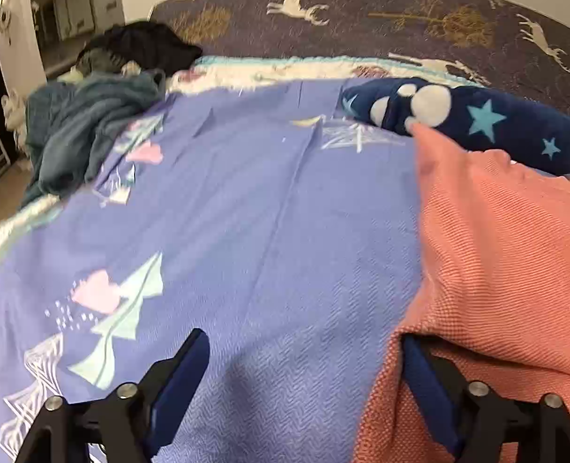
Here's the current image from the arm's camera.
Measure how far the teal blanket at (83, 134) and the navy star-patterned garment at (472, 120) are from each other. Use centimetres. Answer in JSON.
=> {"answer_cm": 70.4}
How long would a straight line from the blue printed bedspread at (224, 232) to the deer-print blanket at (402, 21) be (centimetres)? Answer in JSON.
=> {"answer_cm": 96.8}
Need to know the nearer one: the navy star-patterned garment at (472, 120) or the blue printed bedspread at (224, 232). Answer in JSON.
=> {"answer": "blue printed bedspread"}
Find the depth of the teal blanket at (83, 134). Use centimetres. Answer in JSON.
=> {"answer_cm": 49.0}
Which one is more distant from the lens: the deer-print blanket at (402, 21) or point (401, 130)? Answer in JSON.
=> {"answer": "deer-print blanket at (402, 21)"}
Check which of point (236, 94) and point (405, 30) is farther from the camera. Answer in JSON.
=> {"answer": "point (405, 30)"}
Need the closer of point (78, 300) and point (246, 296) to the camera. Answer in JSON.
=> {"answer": "point (246, 296)"}
